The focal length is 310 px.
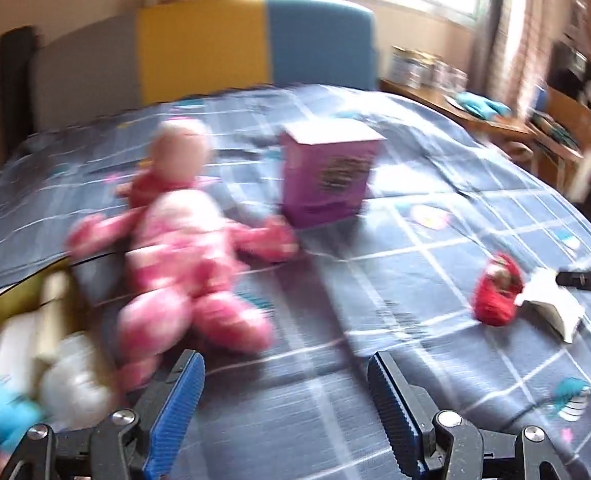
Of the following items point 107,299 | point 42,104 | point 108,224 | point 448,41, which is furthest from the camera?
point 448,41

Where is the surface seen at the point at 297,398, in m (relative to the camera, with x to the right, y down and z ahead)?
(0.002, 0.120, 0.216)

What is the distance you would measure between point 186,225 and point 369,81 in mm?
936

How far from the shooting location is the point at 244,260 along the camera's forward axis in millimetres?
332

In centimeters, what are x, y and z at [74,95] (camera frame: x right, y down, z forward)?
(-64.6, -45.6, 68.7)

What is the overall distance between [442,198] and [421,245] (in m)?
0.145

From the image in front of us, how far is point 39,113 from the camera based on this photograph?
2.182 feet

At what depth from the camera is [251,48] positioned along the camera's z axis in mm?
792

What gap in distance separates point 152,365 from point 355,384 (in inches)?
6.56

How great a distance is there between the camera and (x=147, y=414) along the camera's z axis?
0.070 metres

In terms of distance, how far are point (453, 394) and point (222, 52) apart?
0.943 metres

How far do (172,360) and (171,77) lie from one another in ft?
2.687

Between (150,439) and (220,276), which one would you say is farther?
(220,276)

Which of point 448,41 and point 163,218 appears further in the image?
point 448,41

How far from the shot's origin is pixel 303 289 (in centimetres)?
30.3

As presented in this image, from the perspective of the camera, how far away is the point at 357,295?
11.79 inches

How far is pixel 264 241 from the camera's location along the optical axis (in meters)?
0.321

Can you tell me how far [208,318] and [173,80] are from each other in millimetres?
810

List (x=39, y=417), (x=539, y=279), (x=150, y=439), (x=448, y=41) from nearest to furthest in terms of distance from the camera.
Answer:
(x=150, y=439) → (x=39, y=417) → (x=539, y=279) → (x=448, y=41)

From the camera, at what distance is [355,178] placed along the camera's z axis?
361 mm

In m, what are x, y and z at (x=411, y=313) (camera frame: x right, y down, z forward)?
(0.117, 0.072, 0.293)

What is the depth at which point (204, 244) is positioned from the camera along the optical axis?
241mm

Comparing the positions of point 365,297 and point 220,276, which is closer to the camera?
point 220,276
